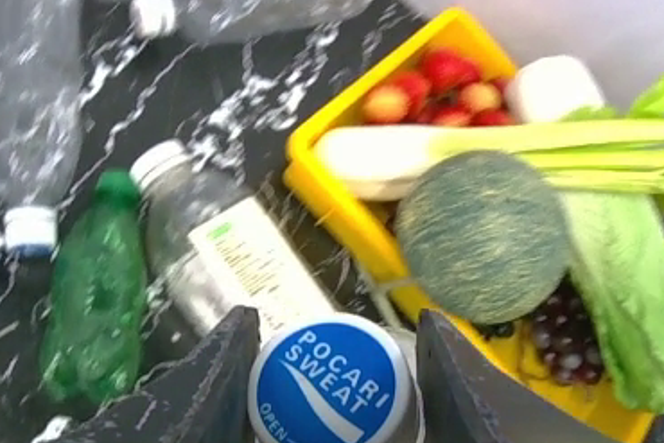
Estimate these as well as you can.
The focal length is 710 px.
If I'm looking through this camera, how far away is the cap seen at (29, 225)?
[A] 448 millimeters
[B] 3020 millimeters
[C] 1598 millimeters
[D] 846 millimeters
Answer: A
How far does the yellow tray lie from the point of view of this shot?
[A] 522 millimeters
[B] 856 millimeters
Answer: A
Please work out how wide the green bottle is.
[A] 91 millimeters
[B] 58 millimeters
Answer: B
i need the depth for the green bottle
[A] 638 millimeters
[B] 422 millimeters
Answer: B
